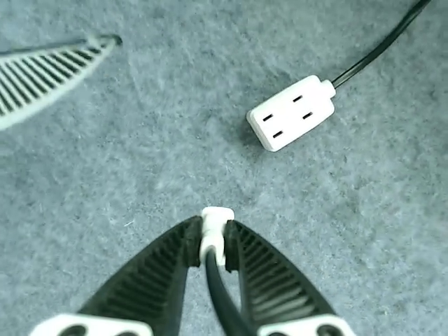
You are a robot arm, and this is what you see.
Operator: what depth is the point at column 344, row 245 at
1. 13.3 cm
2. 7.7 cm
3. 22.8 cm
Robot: 3
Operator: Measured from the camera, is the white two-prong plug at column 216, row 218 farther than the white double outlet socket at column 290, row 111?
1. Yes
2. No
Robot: 2
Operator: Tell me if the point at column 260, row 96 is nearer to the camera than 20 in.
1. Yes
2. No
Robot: 1
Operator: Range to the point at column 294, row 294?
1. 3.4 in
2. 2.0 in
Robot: 1
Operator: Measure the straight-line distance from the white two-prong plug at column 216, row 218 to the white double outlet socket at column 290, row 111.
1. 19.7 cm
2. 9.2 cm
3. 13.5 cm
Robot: 2
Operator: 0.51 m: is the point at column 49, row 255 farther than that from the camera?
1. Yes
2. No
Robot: 2
